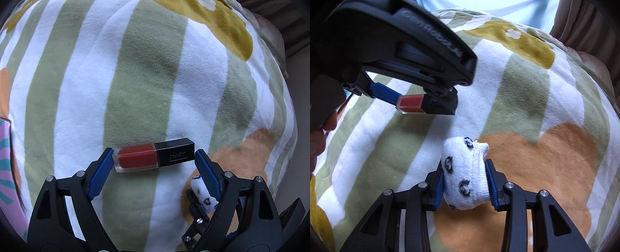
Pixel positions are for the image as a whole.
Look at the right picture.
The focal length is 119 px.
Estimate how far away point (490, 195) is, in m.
0.081
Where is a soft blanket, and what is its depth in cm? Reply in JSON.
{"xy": [523, 87], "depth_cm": 14.2}
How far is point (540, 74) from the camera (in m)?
0.140
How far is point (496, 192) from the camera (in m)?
0.070
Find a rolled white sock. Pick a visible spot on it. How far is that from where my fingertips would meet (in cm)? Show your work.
Where the fingertips would meet: at (466, 165), depth: about 12.9 cm
Rolled white sock: at (465, 174), depth: about 8.7 cm
Ahead = object depth - fingertip depth = 8.7 - 12.9 = -4.2 cm
Right of the fingertips: about -0.1 cm
Down from the fingertips: about -0.4 cm
Straight-line distance = sqrt(ahead^2 + right^2 + down^2) = sqrt((-4.2)^2 + (-0.1)^2 + (-0.4)^2) = 4.2 cm
